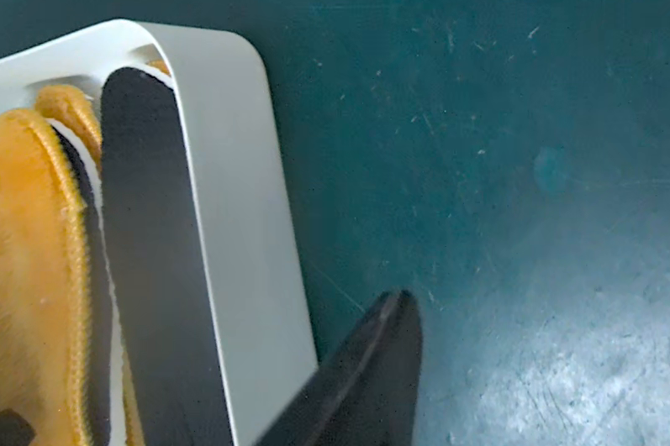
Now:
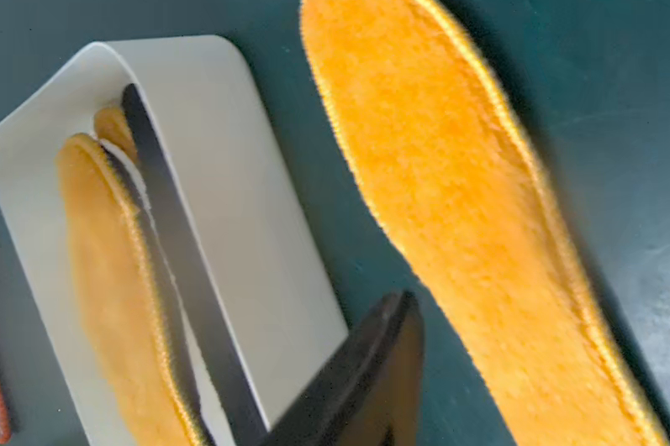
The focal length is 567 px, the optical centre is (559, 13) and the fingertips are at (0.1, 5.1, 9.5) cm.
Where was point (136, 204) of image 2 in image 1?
[85, 198]
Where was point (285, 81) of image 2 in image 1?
[294, 96]
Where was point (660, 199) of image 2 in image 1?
out of view
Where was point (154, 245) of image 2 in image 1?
[96, 248]
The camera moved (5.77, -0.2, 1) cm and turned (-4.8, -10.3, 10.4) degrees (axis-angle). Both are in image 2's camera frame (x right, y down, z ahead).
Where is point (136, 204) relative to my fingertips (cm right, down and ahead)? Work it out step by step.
In image 1: (85, 198)
Lens distortion: small
Corrected for the turn = (85, 198) rotated by (4.8, 10.3, -10.4) degrees = (276, 192)
Parallax in x = 276 - 136 = 140 px
Pixels from centre = 276 - 559 = -283 px
Depth = (focal length × move right - pixels from centre × move ahead) / parallax = (567 × 5.77 - (-283) × 1) / 140 = (3271.59 - (-283)) / 140 = 3554.59 / 140 = 25.4 cm
Right of the camera ≈ -19.1 cm
Down from the camera ≈ 8.0 cm
Offset = (right, down, depth) - fingertips = (-19.1, 8.0, 25.4) - (0.1, 5.1, 9.5) = (-19.2, 2.9, 15.9) cm
Would closing now pinch that exact spot? no
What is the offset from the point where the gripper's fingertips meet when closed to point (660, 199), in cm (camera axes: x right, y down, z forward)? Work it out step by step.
In image 1: out of view, so can't triangulate
Depth by eye ≈ 15.4 cm
Right of the camera ≈ 2.7 cm
Down from the camera ≈ 4.7 cm
Offset = (right, down, depth) - fingertips = (2.7, 4.7, 15.4) - (0.1, 5.1, 9.5) = (2.6, -0.4, 5.9) cm
Would closing now pinch that exact spot? no
